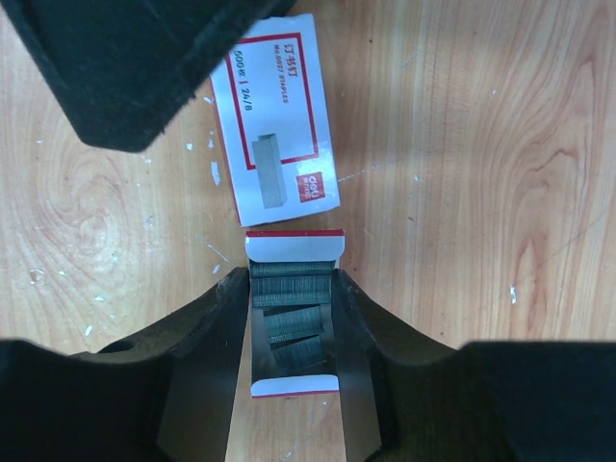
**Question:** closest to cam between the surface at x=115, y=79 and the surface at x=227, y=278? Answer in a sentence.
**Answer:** Checking the surface at x=115, y=79 against the surface at x=227, y=278, the one with less depth is the surface at x=115, y=79.

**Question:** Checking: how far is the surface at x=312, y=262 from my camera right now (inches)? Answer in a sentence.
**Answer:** In this image, the depth of the surface at x=312, y=262 is roughly 5.8 inches.

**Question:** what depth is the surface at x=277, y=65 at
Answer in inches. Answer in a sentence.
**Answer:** Relative to the camera, the surface at x=277, y=65 sits at a depth of 5.0 inches.

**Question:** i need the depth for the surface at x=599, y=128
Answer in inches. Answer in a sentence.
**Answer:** Measured from the camera, the surface at x=599, y=128 is 6.8 inches away.

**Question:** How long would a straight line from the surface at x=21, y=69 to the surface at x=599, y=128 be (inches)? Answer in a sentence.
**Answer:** The straight-line distance between the surface at x=21, y=69 and the surface at x=599, y=128 is 9.3 inches.

